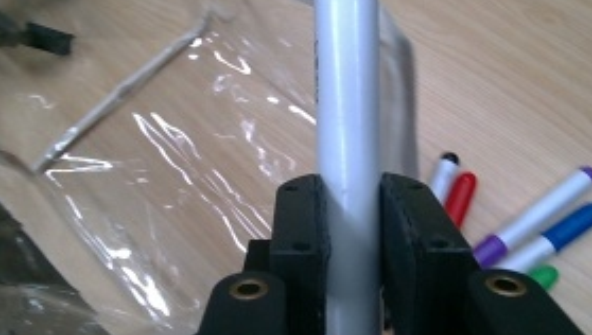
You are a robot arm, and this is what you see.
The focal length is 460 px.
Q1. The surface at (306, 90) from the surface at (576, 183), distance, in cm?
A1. About 21.2 cm apart.

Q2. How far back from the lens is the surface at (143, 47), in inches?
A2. That's 16.6 in.

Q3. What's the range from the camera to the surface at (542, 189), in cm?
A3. 32.6 cm, roughly.

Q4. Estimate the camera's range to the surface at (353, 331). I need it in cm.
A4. I'd say 9.5 cm.

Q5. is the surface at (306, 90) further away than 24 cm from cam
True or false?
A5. True.

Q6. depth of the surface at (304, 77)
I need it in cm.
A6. I'd estimate 38.8 cm.

